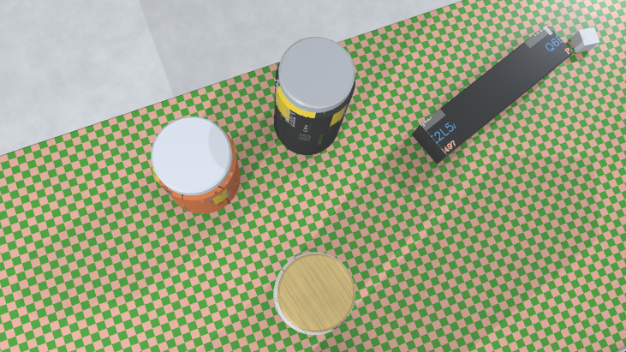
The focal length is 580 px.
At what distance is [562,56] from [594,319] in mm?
294

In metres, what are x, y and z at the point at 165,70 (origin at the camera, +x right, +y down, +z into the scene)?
(-0.346, -0.247, 1.367)

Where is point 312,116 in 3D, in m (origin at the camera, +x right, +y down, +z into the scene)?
(-0.001, -0.053, 0.519)

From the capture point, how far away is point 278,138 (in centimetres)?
64.1

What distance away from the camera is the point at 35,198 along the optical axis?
61.7cm

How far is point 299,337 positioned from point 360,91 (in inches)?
11.15

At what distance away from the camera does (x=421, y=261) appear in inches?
24.88

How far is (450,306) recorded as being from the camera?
623 millimetres

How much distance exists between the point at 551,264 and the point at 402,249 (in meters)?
0.169

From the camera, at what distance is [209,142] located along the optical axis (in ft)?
1.759

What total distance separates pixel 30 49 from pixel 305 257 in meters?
1.139

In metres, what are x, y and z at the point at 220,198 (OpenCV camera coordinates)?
(-0.092, 0.022, 0.574)

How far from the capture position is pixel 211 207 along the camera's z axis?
1.954 ft

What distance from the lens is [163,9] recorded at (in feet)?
4.599

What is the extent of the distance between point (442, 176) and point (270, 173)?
194mm

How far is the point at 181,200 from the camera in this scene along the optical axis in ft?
1.828

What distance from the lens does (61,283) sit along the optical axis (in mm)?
599
